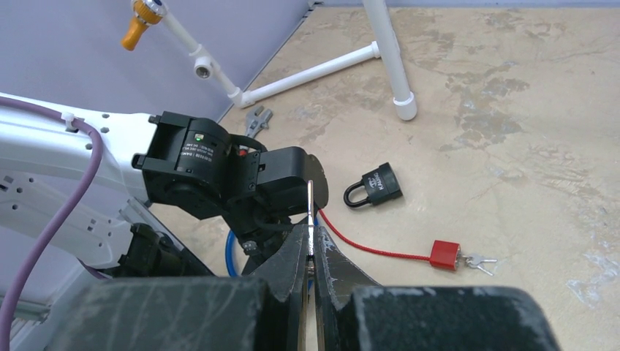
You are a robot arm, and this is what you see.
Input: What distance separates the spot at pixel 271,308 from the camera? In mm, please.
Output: Approx. 40 mm.
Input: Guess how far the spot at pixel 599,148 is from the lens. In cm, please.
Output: Approx. 40.2 cm.
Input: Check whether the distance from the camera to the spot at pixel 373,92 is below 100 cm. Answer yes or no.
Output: Yes.
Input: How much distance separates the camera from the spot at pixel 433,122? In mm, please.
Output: Approx. 528 mm.
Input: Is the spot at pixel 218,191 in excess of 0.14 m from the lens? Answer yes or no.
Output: Yes.
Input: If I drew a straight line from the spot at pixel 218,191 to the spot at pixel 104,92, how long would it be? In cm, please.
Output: Approx. 55.5 cm.
